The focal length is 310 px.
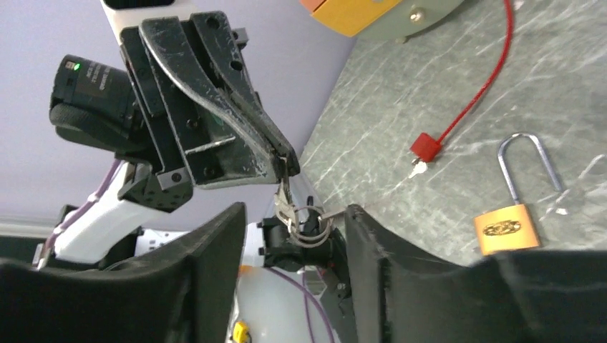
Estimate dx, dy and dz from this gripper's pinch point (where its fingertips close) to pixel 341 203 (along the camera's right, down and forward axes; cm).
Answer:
(7.0, 4.7, 46.1)

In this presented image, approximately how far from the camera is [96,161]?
653mm

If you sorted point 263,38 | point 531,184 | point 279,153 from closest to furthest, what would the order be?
point 279,153 → point 531,184 → point 263,38

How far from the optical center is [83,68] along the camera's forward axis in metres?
0.229

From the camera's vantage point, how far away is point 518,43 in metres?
0.372

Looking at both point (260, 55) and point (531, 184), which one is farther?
point (260, 55)

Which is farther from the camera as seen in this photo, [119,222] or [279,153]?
[119,222]

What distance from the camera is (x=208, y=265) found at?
9.5cm

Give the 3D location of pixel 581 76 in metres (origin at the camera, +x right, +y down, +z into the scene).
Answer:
(0.276, -0.095, 0.312)

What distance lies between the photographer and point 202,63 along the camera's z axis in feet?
0.592

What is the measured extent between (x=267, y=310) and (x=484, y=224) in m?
0.603

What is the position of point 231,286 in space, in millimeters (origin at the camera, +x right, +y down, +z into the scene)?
(-31, 46, 123)

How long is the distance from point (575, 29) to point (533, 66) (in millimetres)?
46

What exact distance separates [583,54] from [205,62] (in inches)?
14.58

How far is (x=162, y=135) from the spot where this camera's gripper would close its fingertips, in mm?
105

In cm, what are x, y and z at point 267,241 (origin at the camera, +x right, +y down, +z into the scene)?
(-6.9, 11.9, 51.4)

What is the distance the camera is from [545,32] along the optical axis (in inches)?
13.75

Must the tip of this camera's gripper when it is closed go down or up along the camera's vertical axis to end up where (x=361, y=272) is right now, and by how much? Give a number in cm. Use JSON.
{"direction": "down", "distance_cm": 1.8}

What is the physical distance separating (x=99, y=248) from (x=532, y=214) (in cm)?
51.7

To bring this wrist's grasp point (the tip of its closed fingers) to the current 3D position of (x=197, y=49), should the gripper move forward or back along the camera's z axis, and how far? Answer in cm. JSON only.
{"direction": "forward", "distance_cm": 3.2}

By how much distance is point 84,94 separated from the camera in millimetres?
226

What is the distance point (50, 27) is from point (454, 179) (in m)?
0.680

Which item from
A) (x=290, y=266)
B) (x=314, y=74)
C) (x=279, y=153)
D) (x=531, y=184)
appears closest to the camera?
(x=279, y=153)

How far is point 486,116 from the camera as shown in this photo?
15.34 inches

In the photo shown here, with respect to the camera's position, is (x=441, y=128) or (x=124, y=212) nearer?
(x=124, y=212)

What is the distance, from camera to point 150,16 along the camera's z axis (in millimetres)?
191
